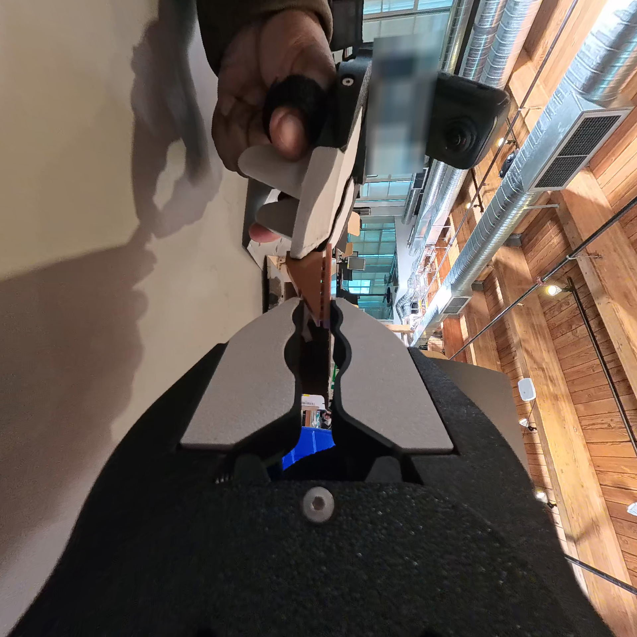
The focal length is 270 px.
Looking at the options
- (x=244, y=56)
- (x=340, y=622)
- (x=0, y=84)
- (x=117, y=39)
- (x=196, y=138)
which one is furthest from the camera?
(x=196, y=138)

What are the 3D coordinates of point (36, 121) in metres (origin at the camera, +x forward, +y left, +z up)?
(0.099, 0.104, 0.073)

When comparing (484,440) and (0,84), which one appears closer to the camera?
(484,440)

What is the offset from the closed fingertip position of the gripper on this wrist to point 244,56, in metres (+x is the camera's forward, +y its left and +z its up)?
(0.023, 0.046, 0.155)

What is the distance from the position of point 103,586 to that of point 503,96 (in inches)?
10.11

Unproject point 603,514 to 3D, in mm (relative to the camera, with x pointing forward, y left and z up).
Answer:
(2562, -2734, -1878)

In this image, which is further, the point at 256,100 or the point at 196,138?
the point at 196,138

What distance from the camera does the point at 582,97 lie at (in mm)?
1971

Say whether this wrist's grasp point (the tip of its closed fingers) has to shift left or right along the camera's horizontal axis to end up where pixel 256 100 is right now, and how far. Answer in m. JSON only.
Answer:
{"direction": "left", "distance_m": 0.039}

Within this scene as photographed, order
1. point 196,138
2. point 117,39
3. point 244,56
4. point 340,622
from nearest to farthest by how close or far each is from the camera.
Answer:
point 340,622 < point 117,39 < point 244,56 < point 196,138

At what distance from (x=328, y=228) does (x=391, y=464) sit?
113 millimetres

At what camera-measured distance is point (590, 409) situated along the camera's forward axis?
2.771 m

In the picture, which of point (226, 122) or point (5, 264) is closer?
point (5, 264)

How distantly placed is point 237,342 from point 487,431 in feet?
0.261

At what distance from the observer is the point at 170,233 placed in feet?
0.567

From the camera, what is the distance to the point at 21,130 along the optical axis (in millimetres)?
94

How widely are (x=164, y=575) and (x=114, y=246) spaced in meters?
0.140

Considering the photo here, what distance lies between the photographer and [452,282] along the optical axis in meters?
4.353

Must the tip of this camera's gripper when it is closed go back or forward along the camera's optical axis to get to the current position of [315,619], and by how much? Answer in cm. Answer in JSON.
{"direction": "back", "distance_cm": 10.7}

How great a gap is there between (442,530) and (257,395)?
0.167 feet

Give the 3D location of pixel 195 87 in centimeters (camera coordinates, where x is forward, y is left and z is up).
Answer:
(19.6, 9.0, 17.0)

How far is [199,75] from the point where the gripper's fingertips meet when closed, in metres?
0.205

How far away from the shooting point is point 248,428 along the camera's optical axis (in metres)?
0.067

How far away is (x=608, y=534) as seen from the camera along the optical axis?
249.6 cm

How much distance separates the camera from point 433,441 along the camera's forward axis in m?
0.065

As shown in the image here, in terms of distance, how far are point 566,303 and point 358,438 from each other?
163.87 inches

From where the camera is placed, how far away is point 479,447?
0.211 feet
